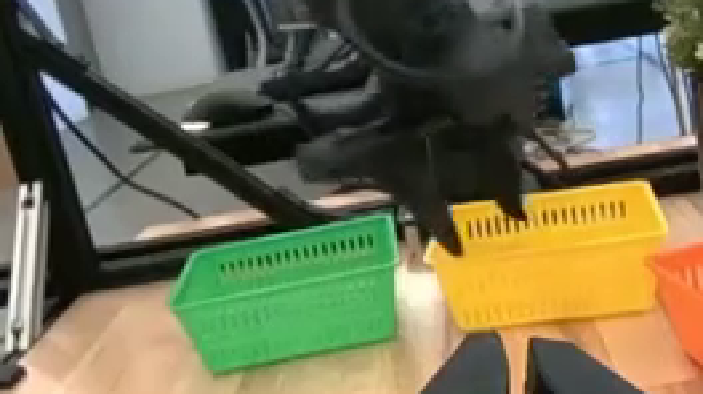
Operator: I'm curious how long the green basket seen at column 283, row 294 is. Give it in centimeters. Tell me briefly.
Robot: The longest side of the green basket seen at column 283, row 294 is approximately 13.7 cm.
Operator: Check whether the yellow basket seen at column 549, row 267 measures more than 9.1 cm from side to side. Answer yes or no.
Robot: yes
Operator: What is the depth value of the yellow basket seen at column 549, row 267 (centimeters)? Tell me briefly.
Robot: Measured from the camera, the yellow basket seen at column 549, row 267 is 53.8 cm away.
